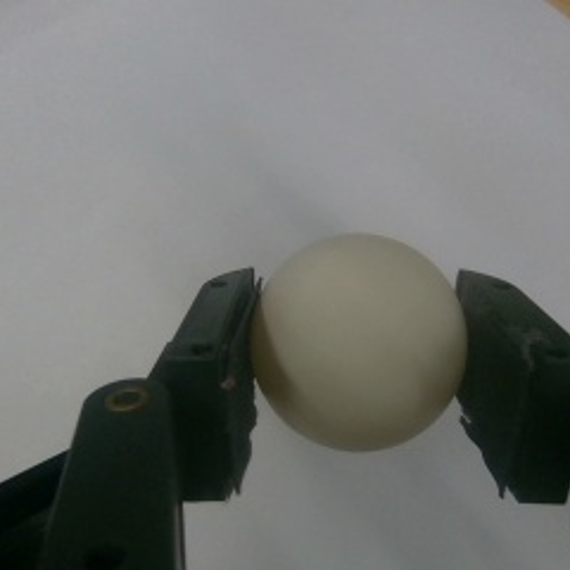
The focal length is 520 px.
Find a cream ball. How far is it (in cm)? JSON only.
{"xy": [359, 343], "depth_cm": 8.4}
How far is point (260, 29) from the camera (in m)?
0.30
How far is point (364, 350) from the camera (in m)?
0.08
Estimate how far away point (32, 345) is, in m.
0.22
